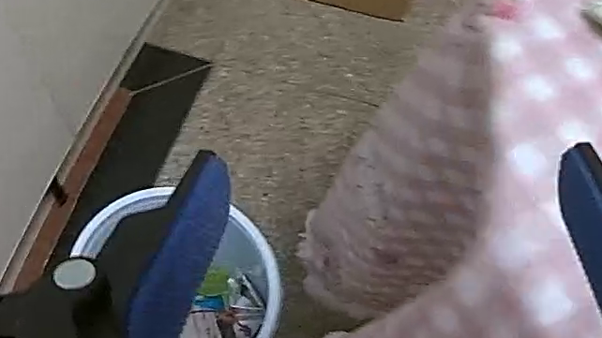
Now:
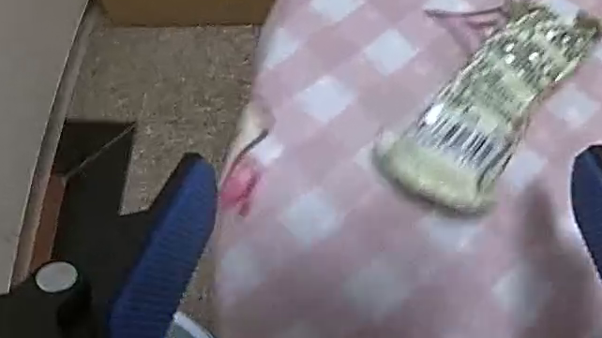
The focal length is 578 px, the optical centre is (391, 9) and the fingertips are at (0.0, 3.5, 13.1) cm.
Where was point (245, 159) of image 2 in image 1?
out of view
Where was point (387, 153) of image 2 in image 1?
[588, 8]
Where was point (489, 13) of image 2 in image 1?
out of view
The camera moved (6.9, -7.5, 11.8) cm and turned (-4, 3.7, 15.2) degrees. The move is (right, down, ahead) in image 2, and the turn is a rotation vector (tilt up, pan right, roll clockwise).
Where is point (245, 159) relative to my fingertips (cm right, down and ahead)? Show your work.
Same point in image 1: out of view, so can't triangulate
Estimated depth ≈ 14.2 cm
Right of the camera ≈ -3.8 cm
Down from the camera ≈ 3.9 cm
From the fingertips = (right, down, depth) − fingertips = (-3.8, 3.9, 14.2) − (0.0, 3.5, 13.1) = (-3.8, 0.4, 1.1) cm
Between the fingers? maybe
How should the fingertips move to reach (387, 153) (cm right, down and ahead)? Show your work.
Same point in image 1: (588, 8)
Lens distortion: small
Without the rotation = (588, 8) rotated by (4, -3.7, -15.2) degrees = (536, -78)
Shift in y = -78 − 153 = -231 px
Pixels from centre = -78 − 9 = -87 px
Depth = (focal length × move down − pixels from centre × move ahead) ÷ shift = (578 × (-7.5) − (-87) × 11.8) ÷ (-231) = (-4335 − (-1026.6)) ÷ (-231) = -3308.4 ÷ (-231) = 14.3 cm
Right of the camera = (x − centre x) × depth ÷ focal length = (387 − 391) × 14.3 ÷ 578 = -0.1 cm
Down from the camera = (y − centre y) × depth ÷ focal length = (153 − 9) × 14.3 ÷ 578 = 3.6 cm
From the fingertips = (right, down, depth) − fingertips = (-0.1, 3.6, 14.3) − (0.0, 3.5, 13.1) = (-0.1, 0.1, 1.2) cm
Between the fingers? maybe
